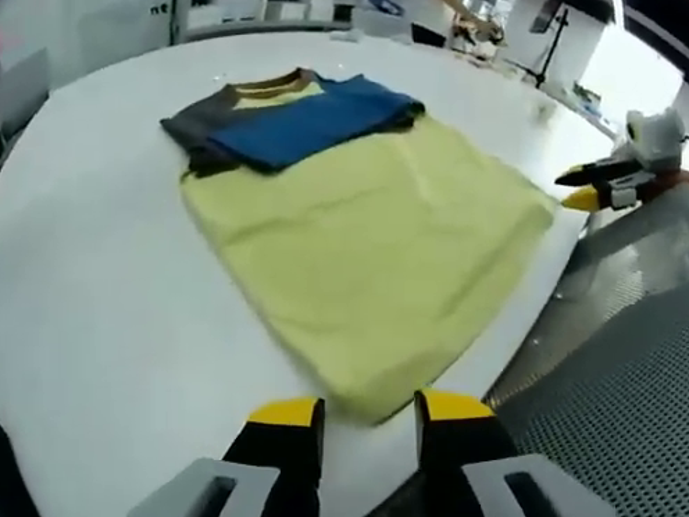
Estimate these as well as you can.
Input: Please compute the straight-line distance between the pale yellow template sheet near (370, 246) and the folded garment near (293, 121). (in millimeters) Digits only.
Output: 189
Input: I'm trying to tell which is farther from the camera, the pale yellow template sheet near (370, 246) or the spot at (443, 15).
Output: spot at (443, 15)
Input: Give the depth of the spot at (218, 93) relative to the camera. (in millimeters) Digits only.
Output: 342
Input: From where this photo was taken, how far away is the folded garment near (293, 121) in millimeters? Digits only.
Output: 301
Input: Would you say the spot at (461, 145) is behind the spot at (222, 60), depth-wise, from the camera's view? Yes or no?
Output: No.
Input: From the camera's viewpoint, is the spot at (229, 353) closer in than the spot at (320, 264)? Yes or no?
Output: Yes.
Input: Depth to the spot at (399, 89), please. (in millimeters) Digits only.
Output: 492
